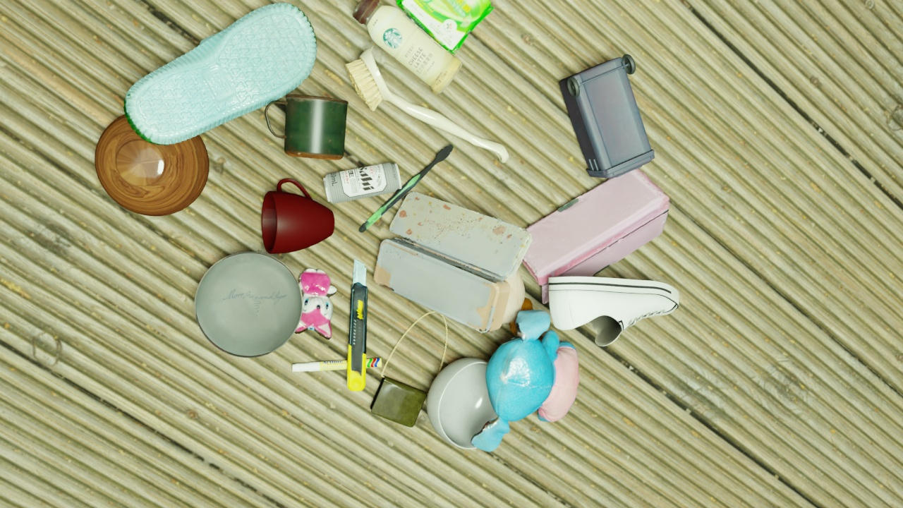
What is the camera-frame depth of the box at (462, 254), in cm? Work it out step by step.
Edge pixels: (379, 243), (525, 297)
Actual size across the view ≈ 21.7 cm
Apparent size = √((525 - 379)² + (297 - 243)²) = 156 px
Focal length ≈ 650 px
Depth = focal length · actual size / apparent size = 650 · 21.7 / 156 = 90.4 cm
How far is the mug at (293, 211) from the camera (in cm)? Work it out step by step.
Edge pixels: (288, 178), (288, 253)
Actual size across the view ≈ 10.6 cm
Apparent size = 253 - 178 = 75 px
Depth = focal length · actual size / apparent size = 650 · 10.6 / 75 = 91.9 cm
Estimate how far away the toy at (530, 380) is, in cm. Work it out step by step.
Edge pixels: (521, 310), (492, 451)
Actual size across the view ≈ 21.3 cm
Apparent size = √((521 - 492)² + (451 - 310)²) = 144 px
Depth = focal length · actual size / apparent size = 650 · 21.3 / 144 = 96.1 cm
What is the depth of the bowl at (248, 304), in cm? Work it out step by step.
Edge pixels: (194, 302), (302, 302)
Actual size across the view ≈ 15.4 cm
Apparent size = 302 - 194 = 108 px
Depth = focal length · actual size / apparent size = 650 · 15.4 / 108 = 92.7 cm
